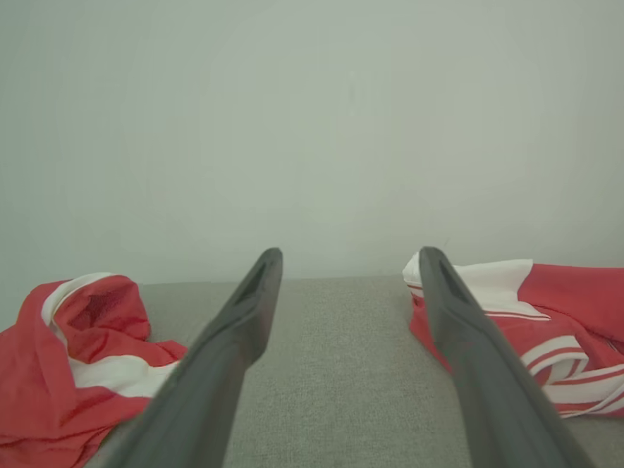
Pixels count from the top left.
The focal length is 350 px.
The distance between the lens and point (458, 442) is 225 millimetres.
Of point (69, 430) and point (259, 33), nearest the camera position is point (69, 430).
The direct distance between point (560, 320) and point (503, 70) works out to 452 millimetres.
Of point (560, 320) and point (503, 70), the more remote from the camera is point (503, 70).
The distance from the camera to point (502, 373) is 66 millimetres.
In camera coordinates, point (467, 385) has a depth of 73 millimetres.
